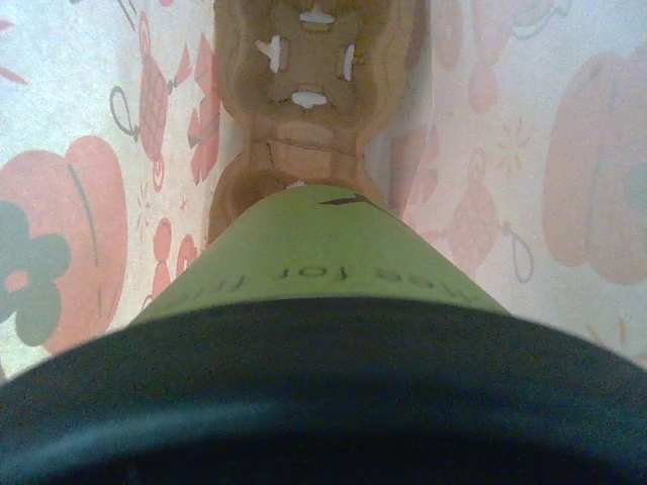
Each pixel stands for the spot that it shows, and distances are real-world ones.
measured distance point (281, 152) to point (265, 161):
1.1 cm
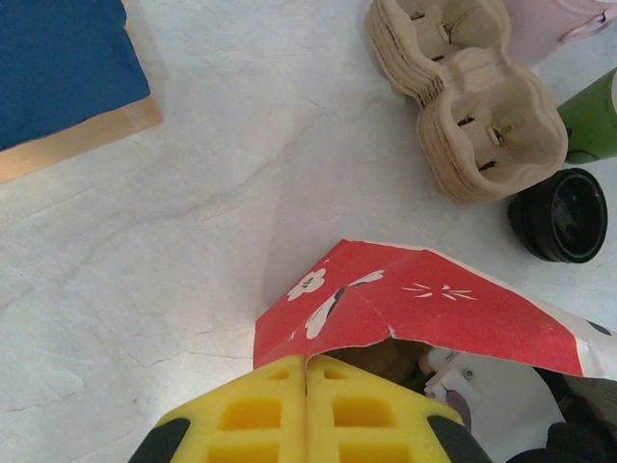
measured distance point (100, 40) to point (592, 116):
42.6 cm
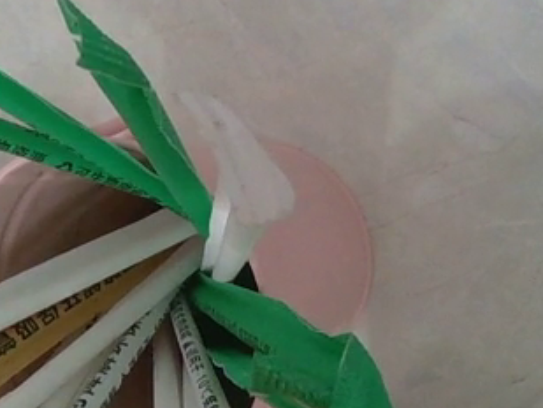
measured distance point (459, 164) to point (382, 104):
3.6 cm
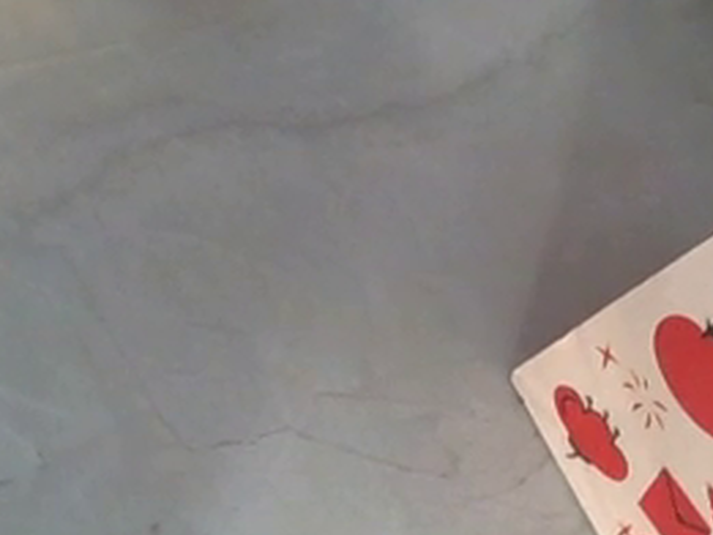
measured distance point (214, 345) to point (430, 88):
14.1 cm
